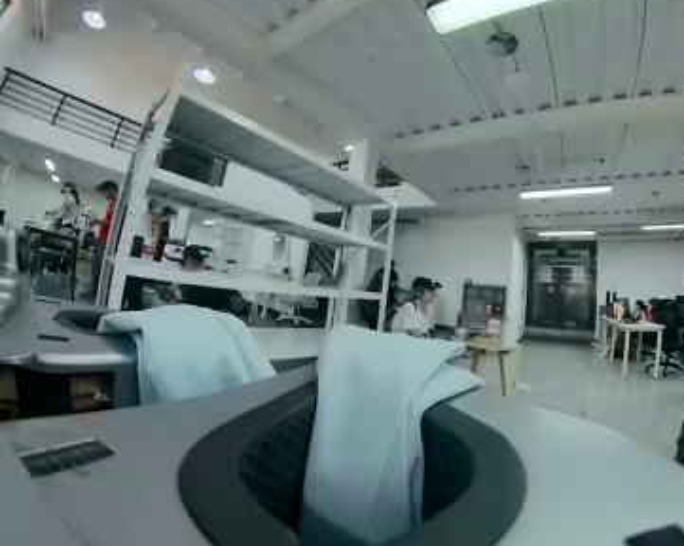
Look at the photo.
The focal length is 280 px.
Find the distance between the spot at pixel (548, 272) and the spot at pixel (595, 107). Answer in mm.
It comes to 5127 mm.

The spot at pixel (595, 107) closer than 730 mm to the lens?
no

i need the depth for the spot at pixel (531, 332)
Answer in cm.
The spot at pixel (531, 332) sits about 610.1 cm away.

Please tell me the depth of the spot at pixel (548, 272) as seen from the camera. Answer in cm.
It's roughly 589.8 cm from the lens.

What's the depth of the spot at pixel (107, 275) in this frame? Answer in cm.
Its depth is about 143.2 cm.

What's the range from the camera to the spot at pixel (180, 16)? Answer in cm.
Somewhere near 132.1 cm.

